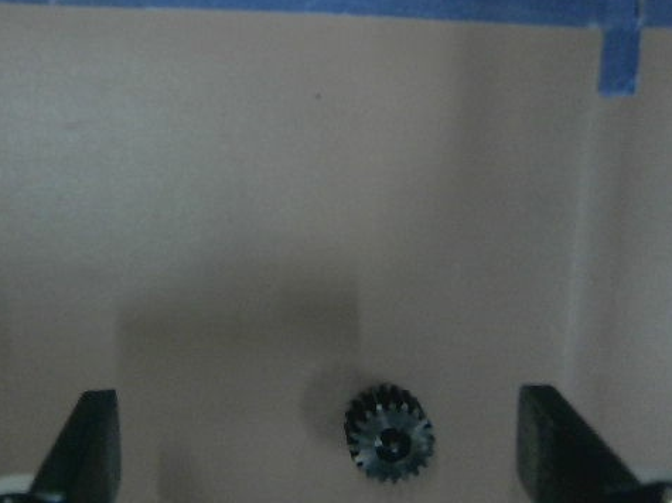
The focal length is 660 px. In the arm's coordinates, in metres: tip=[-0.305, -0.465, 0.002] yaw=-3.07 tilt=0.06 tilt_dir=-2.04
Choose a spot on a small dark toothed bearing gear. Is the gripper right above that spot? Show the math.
Small dark toothed bearing gear: at (386, 425)
Spot straight below the gripper: (308, 380)
Offset right in the image ≈ 0.019 m
Offset up in the image ≈ -0.009 m
Image right, in the arm's axes = (cos(yaw), sin(yaw)) = (cos(-3.07), sin(-3.07)) = (-0.997, -0.072)
Image up, in the arm's axes = (-sin(yaw), cos(yaw)) = (0.072, -0.997)
Move = offset right * image right + offset up * image up = 0.019 * (-0.997, -0.072) + (-0.009) * (0.072, -0.997) = (-0.020, 0.008) m
Goal = tip + move = (-0.305, -0.465) + (-0.020, 0.008) = (-0.325, -0.457) m
Length of the move = sqrt((-0.020)^2 + 0.008^2) = 0.022 m
Lined up (within 0.02 m)? 0.022 >= 0.02, so no
